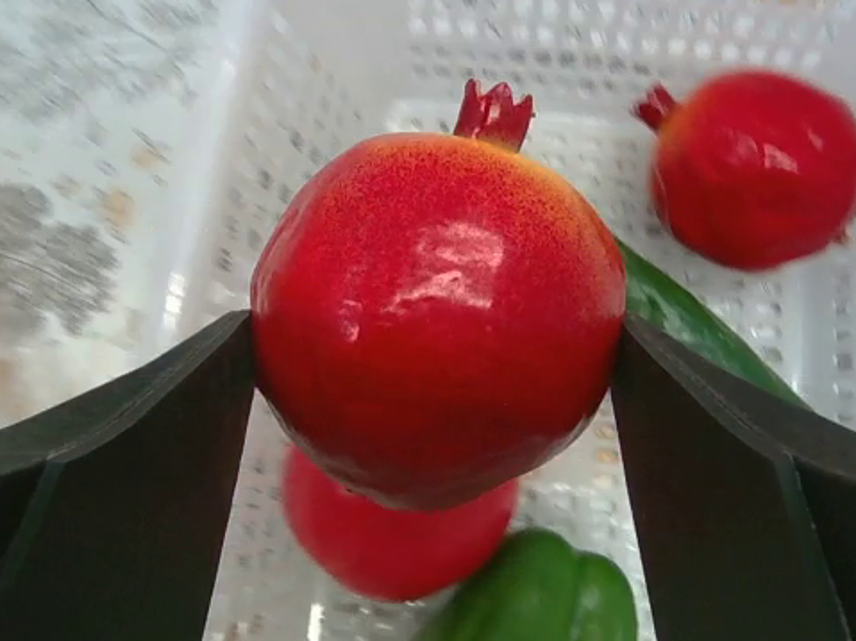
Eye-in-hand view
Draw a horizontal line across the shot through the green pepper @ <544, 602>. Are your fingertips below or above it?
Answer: above
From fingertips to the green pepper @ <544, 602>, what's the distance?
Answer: 12.0 centimetres
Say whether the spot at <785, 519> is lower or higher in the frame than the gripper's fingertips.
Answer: lower
